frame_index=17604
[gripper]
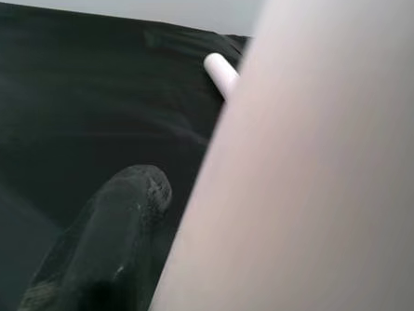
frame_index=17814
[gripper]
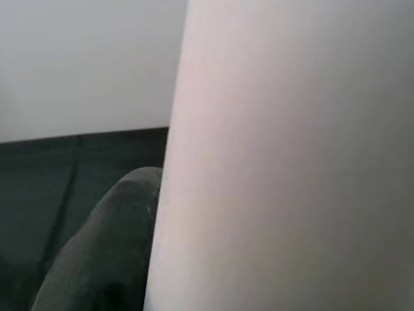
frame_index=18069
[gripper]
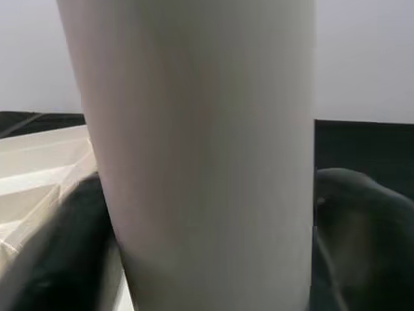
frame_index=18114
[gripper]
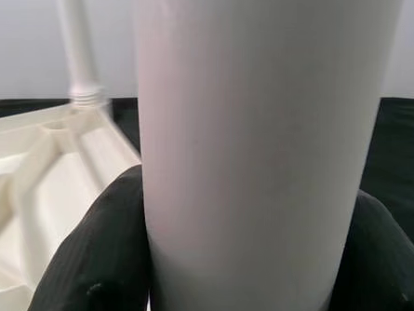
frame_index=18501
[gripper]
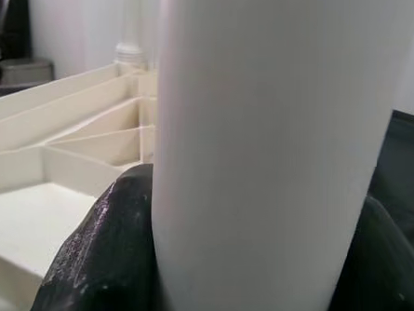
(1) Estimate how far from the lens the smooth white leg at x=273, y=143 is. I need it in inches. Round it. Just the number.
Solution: 2
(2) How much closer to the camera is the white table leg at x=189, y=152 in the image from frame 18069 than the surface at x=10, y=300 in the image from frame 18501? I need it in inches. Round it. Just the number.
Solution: 8
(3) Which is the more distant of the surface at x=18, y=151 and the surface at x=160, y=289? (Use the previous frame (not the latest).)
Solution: surface at x=18, y=151
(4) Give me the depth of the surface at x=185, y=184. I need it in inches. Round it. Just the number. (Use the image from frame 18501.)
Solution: 2
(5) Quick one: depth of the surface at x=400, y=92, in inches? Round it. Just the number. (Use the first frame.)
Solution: 3
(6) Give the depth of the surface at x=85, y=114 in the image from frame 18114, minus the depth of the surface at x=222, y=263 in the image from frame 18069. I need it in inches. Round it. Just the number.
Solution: 16
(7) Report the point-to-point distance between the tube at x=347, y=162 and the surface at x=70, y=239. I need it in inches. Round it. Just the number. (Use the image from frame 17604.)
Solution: 2
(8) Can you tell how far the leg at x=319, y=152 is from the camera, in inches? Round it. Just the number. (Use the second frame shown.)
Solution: 2
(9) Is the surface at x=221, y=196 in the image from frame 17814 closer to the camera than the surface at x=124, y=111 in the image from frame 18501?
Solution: yep
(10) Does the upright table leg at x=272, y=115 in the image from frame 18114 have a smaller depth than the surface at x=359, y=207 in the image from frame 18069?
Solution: yep
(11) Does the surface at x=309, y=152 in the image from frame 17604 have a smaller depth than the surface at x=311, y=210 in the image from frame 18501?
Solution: nope
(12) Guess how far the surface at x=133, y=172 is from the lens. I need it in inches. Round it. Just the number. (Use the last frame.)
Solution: 3
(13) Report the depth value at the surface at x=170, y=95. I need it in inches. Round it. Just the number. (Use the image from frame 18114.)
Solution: 2
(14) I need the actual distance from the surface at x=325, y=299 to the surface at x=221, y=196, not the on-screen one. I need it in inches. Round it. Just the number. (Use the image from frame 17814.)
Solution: 1
